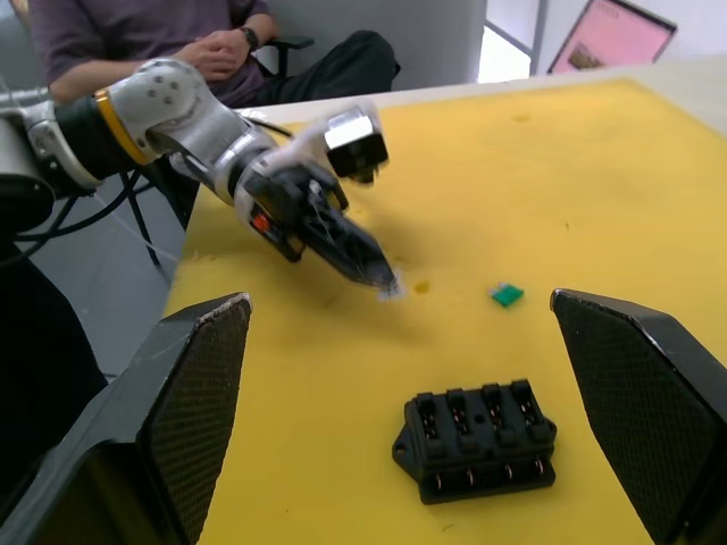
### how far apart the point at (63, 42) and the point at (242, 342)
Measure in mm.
Somewhere around 1114 mm.

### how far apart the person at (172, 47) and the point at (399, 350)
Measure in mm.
Somewhere around 1013 mm.

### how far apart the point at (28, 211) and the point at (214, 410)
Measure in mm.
Somewhere around 314 mm.

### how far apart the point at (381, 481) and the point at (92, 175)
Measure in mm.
Somewhere around 282 mm.

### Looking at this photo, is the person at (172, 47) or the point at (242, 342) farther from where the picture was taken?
The person at (172, 47) sits farther back.

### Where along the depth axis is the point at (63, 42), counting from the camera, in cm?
That's 90.6 cm.

